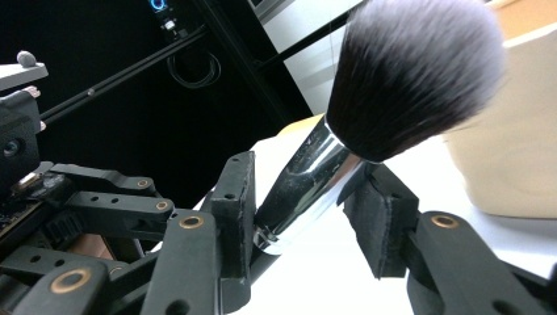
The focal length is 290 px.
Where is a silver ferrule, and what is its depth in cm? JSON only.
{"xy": [318, 172], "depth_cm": 7.6}
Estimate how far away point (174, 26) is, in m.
1.283
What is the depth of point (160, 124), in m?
1.268
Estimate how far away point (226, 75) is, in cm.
150.0
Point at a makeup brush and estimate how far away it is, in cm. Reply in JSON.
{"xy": [421, 70], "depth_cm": 5.4}
